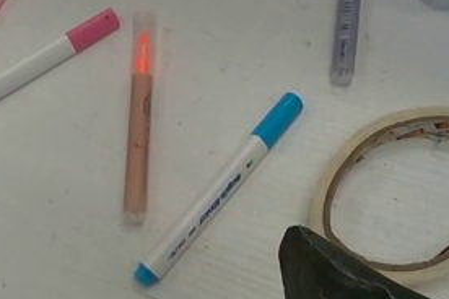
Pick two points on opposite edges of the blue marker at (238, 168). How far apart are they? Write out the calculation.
Real size ≈ 12.3 cm
Edge pixels: (141, 284), (298, 97)
Apparent size = √((298 - 141)² + (284 - 97)²) = 244 px
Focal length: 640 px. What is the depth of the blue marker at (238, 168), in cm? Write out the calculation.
Depth = focal length × real size / apparent size = 640 × 12.3 / 244 = 32.3 cm
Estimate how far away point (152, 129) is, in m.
0.34
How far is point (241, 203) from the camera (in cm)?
32.1
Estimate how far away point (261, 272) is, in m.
0.31
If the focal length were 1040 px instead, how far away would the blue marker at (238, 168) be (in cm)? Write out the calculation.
Depth = focal length × real size / apparent size = 1040 × 12.3 / 244 = 52.4 cm
